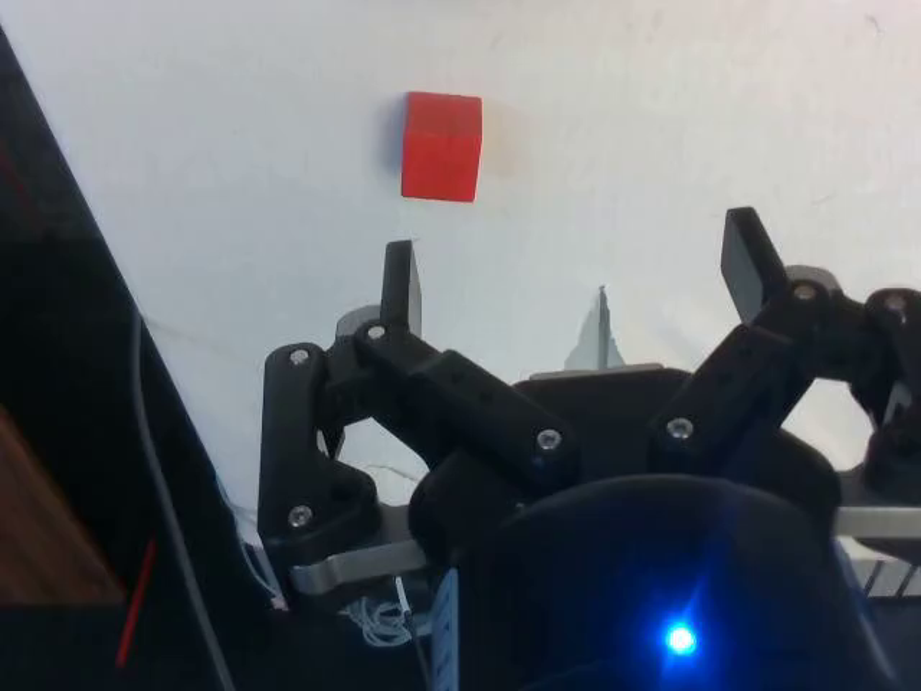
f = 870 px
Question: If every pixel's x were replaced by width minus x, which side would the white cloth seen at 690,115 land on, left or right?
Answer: left

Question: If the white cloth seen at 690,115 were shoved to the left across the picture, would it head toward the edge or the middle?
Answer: the middle

